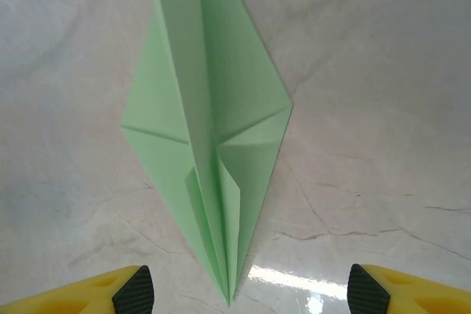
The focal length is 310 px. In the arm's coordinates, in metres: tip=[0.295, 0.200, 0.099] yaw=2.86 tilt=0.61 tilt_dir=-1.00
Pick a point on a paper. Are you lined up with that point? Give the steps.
Paper: pixel (210, 108)
Spot straight below the gripper: (322, 217)
Offset right in the picture ≈ -0.070 m
Offset up in the picture ≈ 0.065 m
Picture right, in the arm's axes = (cos(yaw), sin(yaw)) = (cos(2.86), sin(2.86)) = (-0.961, 0.278)
Picture up, in the arm's axes = (-sin(yaw), cos(yaw)) = (-0.278, -0.961)
Move = offset right · picture right + offset up · picture up = -0.070 · (-0.961, 0.278) + 0.065 · (-0.278, -0.961) = (0.049, -0.082) m
New position = tip + move = (0.295, 0.200) + (0.049, -0.082) = (0.344, 0.118) m
Distance to move = √(0.049² + (-0.082)²) = 0.096 m
Lined up (within 0.02 m)? 0.096 ≥ 0.02, so no
